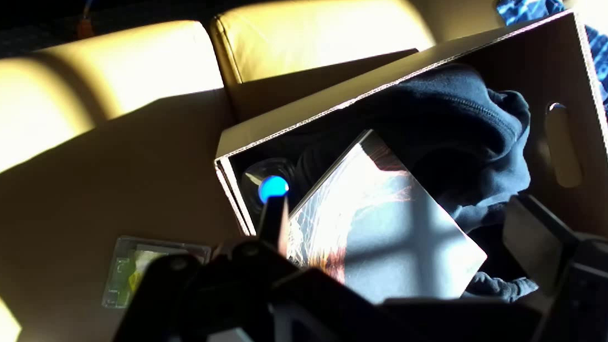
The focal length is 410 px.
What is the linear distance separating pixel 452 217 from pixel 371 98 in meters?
0.173

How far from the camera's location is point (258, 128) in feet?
1.460

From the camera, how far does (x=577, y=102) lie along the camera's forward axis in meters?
0.424

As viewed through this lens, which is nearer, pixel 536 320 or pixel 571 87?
pixel 536 320

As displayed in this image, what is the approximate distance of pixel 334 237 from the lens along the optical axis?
40.2cm

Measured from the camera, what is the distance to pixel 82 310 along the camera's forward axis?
0.570 meters

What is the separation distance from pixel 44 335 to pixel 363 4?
0.666 metres

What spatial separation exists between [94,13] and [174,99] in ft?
1.668

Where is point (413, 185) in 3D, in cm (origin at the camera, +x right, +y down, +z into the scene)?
(11.6, 1.5, 42.5)

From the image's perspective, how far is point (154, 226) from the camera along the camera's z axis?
590mm

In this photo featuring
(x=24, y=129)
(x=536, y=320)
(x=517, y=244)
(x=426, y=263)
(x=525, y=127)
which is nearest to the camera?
(x=536, y=320)

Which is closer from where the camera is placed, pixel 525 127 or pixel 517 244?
pixel 517 244

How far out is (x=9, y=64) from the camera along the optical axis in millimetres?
571

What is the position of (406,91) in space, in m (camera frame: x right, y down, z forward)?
(0.097, -0.075, 0.378)

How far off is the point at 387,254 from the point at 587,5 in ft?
2.277

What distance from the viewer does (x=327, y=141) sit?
0.421m

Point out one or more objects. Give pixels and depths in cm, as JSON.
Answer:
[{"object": "book", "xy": [399, 249], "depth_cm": 42.7}]

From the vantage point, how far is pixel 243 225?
0.380 m
